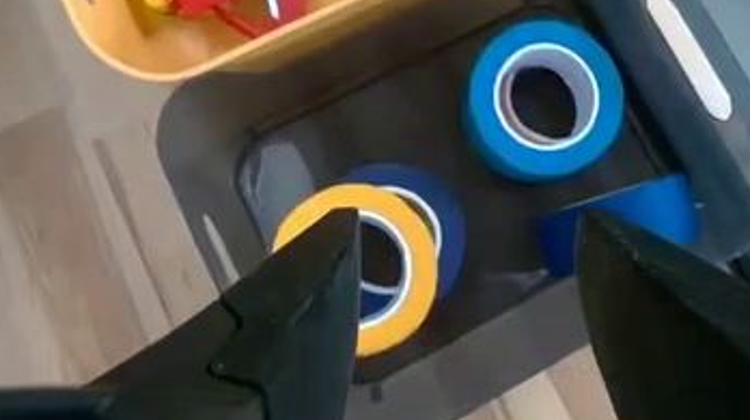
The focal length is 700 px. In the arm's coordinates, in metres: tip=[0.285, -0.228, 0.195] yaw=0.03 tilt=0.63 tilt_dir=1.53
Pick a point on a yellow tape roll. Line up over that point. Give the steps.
Yellow tape roll: at (386, 328)
Going straight down, the gripper lands at: (417, 273)
Error right in the image ≈ -0.011 m
Error up in the image ≈ -0.020 m
Image right, in the arm's axes = (cos(yaw), sin(yaw)) = (cos(0.03), sin(0.03)) = (1.000, 0.030)
Image up, in the arm's axes = (-sin(yaw), cos(yaw)) = (-0.030, 1.000)
Move = error right × image right + error up × image up = -0.011 × (1.000, 0.030) + (-0.020) × (-0.030, 1.000) = (-0.010, -0.020) m
Target = tip + move = (0.285, -0.228) + (-0.010, -0.020) = (0.275, -0.248) m
Length of the move = √((-0.010)² + (-0.020)²) = 0.022 m
Lined up to begin with (within 0.02 m)? 0.022 ≥ 0.02, so no
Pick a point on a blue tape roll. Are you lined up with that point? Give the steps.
Blue tape roll: at (550, 46)
Going straight down, the gripper lands at: (417, 273)
Error right in the image ≈ 0.053 m
Error up in the image ≈ 0.088 m
Image right, in the arm's axes = (cos(yaw), sin(yaw)) = (cos(0.03), sin(0.03)) = (1.000, 0.030)
Image up, in the arm's axes = (-sin(yaw), cos(yaw)) = (-0.030, 1.000)
Move = error right × image right + error up × image up = 0.053 × (1.000, 0.030) + 0.088 × (-0.030, 1.000) = (0.050, 0.090) m
Target = tip + move = (0.285, -0.228) + (0.050, 0.090) = (0.335, -0.138) m
Length of the move = √(0.050² + 0.090²) = 0.103 m
Lined up (within 0.02 m)? 0.103 ≥ 0.02, so no
